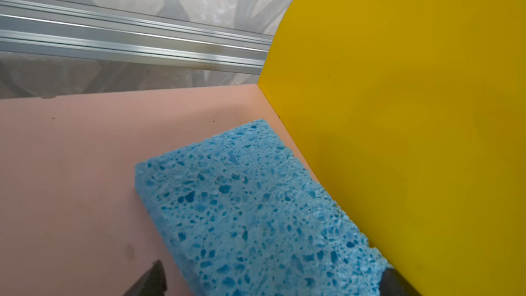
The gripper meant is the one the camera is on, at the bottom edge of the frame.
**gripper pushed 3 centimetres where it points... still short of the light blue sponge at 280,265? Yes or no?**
no

